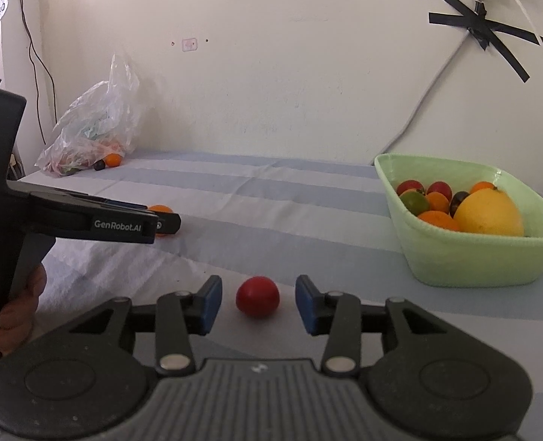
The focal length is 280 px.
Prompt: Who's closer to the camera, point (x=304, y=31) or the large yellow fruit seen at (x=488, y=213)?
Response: The large yellow fruit seen at (x=488, y=213)

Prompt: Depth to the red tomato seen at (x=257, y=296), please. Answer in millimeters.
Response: 154 mm

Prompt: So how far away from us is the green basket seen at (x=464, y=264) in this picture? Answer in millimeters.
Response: 147 mm

